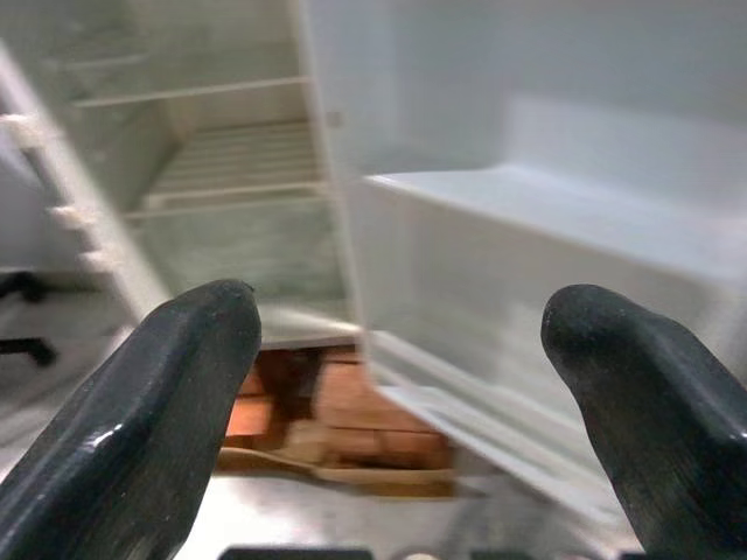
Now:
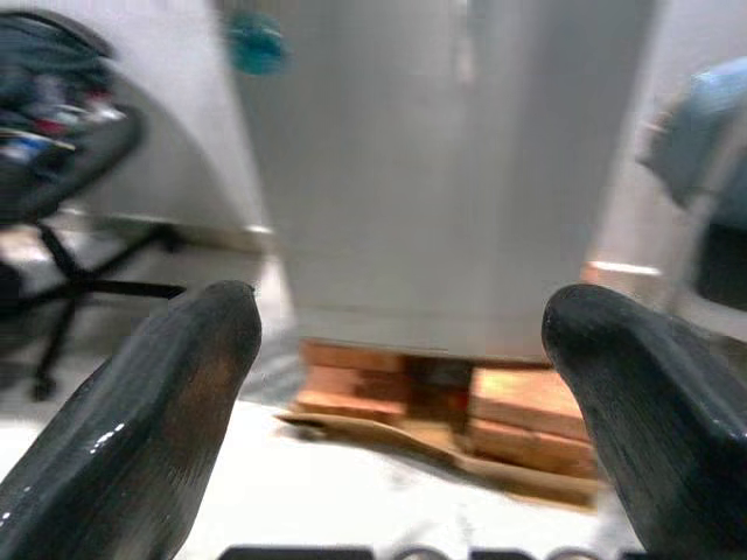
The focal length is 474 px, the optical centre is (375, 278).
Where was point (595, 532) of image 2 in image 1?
[458, 518]
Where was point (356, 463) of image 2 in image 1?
[223, 493]
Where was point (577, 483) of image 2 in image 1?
[435, 475]
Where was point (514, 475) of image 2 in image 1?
[375, 477]
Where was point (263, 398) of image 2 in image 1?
hidden
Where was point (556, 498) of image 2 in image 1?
[419, 493]
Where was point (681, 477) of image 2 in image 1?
on the gripper
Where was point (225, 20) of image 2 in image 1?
out of view
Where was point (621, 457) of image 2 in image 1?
on the gripper
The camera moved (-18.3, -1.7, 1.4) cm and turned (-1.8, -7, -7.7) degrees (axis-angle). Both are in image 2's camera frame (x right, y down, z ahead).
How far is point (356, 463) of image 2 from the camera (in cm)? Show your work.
In image 1: (223, 493)
Lens distortion: small
With the camera's turn undone = (223, 493) rotated by (1.8, 7, 7.7) degrees = (261, 451)
Disparity in x = 261 - 356 = -95 px
Pixels from centre = 261 - 375 = -114 px
Depth = (focal length · move right - pixels from centre · move ahead) / disparity = (474 · (-18.3) - (-114) · 1.4) / (-95) = (-8674.2 - (-159.6)) / (-95) = -8514.6 / (-95) = 89.6 cm
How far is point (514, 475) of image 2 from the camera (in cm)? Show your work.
In image 1: (375, 477)
Lens distortion: small
With the camera's turn undone = (375, 477) rotated by (1.8, 7, 7.7) degrees = (407, 463)
Disparity in x = 407 - 514 = -107 px
Pixels from centre = 407 - 375 = 32 px
Depth = (focal length · move right - pixels from centre · move ahead) / disparity = (474 · (-18.3) - 32 · 1.4) / (-107) = (-8674.2 - 44.8) / (-107) = -8719 / (-107) = 81.5 cm
